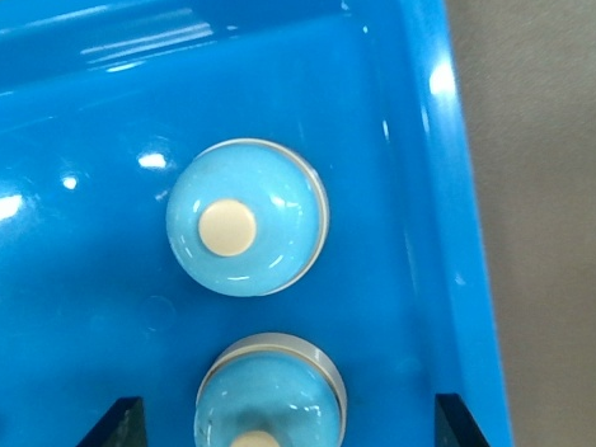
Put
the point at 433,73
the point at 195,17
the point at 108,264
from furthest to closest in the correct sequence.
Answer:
the point at 108,264 → the point at 195,17 → the point at 433,73

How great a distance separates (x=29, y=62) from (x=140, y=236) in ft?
0.271

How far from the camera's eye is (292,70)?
20.3 cm

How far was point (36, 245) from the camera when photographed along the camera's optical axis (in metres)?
0.226

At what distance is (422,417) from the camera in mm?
211

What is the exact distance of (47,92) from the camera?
0.217 m

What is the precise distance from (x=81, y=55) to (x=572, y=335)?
0.771 feet

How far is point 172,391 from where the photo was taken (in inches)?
8.89

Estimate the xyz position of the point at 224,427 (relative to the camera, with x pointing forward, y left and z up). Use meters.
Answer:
(0.185, 0.028, -0.077)

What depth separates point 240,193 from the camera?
17.4cm

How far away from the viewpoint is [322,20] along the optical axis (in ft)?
0.650

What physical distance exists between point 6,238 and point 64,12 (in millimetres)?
106

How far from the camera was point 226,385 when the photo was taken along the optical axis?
192 mm

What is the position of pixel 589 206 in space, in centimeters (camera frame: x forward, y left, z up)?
(19.5, -11.9, 0.7)

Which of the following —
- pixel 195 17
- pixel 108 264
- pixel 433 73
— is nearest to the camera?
pixel 433 73

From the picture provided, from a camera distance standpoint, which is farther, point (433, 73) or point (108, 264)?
point (108, 264)

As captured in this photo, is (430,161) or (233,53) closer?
(430,161)

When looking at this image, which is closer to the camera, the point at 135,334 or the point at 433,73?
the point at 433,73

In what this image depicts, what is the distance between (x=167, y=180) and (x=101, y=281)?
0.055 m

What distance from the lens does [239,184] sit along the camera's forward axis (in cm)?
17.5

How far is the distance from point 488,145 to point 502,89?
0.023 metres

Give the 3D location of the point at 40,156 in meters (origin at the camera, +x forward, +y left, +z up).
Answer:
(0.221, 0.113, 0.029)

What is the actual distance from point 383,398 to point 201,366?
0.269 feet
